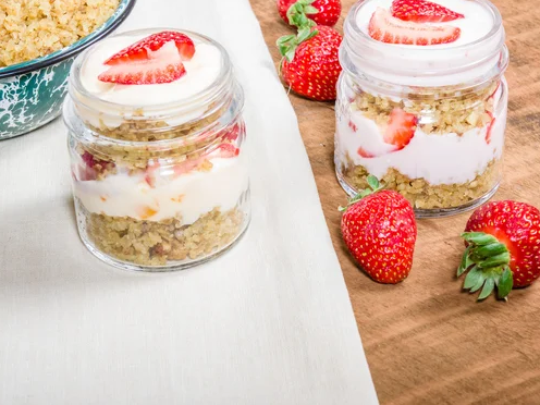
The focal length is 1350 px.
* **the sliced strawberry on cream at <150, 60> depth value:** 57.4 centimetres
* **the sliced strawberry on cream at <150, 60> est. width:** 2.0 centimetres
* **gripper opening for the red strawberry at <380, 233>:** 3.1 centimetres
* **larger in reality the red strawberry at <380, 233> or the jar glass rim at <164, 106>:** the jar glass rim
